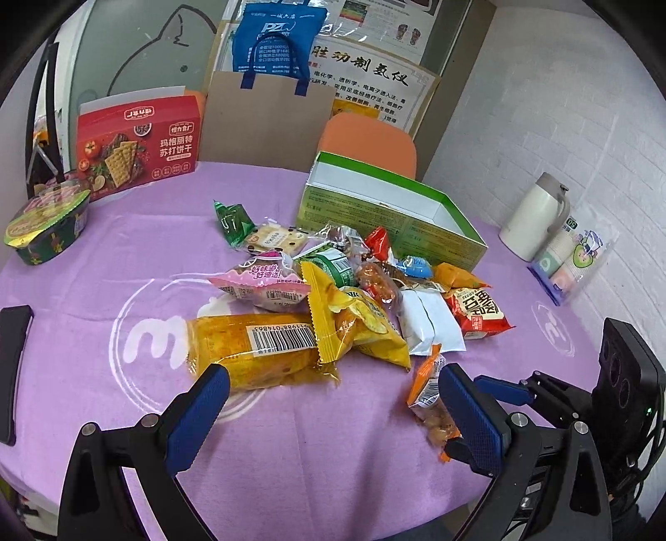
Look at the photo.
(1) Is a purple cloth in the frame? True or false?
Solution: True
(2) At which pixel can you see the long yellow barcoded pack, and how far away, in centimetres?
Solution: (258, 350), 15.0 cm
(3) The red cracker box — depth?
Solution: 26.7 cm
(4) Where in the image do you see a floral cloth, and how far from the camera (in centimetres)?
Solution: There isn't a floral cloth in this view.
